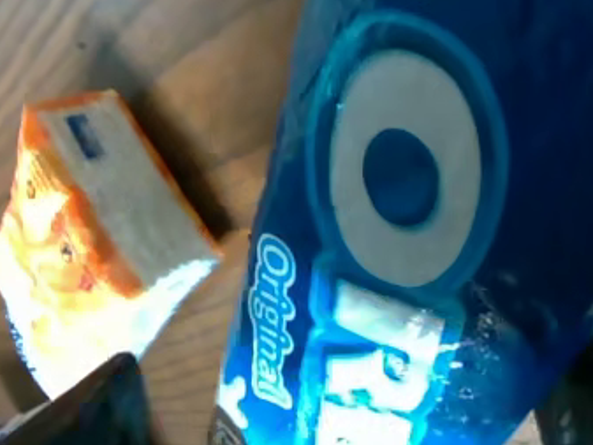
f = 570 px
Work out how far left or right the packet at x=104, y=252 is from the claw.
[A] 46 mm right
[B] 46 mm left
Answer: [B]
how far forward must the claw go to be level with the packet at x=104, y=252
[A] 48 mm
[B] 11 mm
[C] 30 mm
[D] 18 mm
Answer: [C]
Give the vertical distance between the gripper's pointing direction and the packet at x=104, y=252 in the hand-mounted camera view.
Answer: 8 mm up
